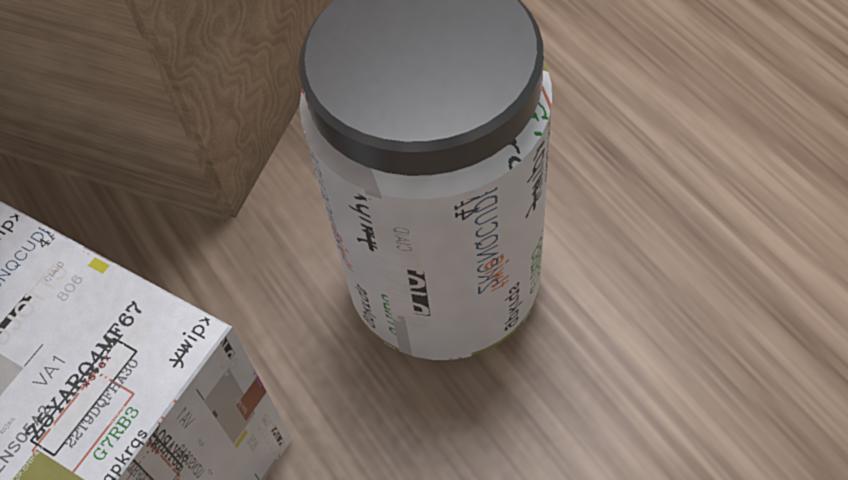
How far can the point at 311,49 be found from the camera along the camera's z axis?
0.908ft

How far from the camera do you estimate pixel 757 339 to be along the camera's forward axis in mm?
365

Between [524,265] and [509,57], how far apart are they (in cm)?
8.6

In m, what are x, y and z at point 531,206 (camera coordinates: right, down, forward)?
(0.034, -0.011, 0.305)

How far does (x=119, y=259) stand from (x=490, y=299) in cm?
16.7

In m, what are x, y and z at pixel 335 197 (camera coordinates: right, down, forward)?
(-0.027, -0.013, 0.293)

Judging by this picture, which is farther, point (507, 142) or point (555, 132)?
point (555, 132)

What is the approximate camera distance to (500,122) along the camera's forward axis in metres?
0.260

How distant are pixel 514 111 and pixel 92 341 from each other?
0.136m

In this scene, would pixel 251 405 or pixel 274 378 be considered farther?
pixel 274 378

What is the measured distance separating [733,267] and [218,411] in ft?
0.683

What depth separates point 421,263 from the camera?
302mm

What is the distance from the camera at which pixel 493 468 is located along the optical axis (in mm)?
346

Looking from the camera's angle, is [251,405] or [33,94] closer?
[251,405]

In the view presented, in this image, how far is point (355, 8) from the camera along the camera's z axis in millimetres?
284

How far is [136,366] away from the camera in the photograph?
10.74 inches

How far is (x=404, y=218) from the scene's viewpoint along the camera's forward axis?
281 millimetres
